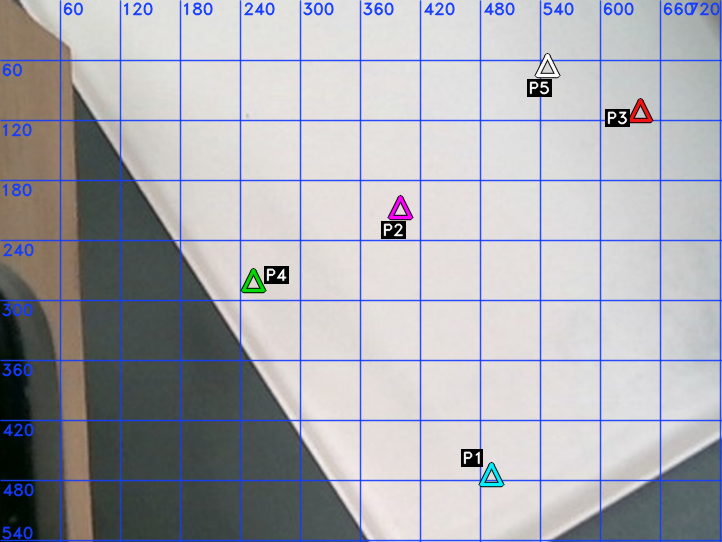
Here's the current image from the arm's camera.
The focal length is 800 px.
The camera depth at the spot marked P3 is 15 inches.
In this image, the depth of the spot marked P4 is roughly 15 inches.
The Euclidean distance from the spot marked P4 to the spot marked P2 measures 3 inches.
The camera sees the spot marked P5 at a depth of 15 inches.
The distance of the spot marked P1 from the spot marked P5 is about 8 inches.
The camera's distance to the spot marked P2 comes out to 15 inches.
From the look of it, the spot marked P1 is 15 inches from the camera.
